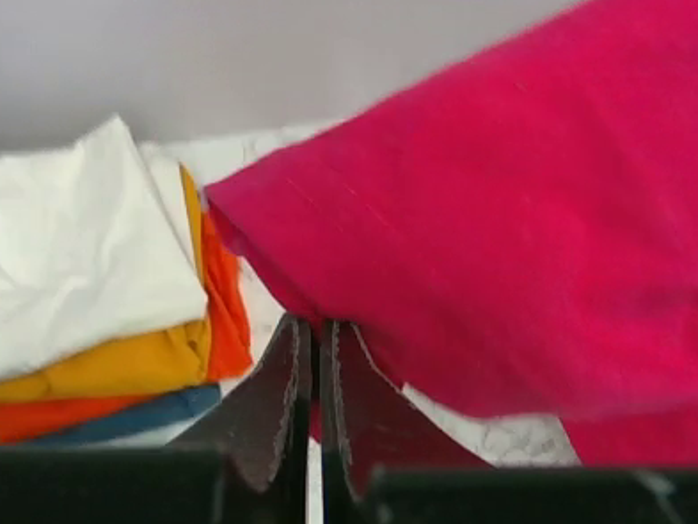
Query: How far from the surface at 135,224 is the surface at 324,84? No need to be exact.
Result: 27cm
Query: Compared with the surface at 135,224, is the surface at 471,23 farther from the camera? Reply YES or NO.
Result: YES
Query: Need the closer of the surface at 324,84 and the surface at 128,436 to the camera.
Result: The surface at 128,436
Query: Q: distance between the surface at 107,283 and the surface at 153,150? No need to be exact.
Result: 16cm
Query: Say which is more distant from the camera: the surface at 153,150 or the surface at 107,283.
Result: The surface at 153,150
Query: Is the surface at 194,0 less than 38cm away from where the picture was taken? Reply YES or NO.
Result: NO
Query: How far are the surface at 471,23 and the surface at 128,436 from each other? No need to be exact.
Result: 52cm
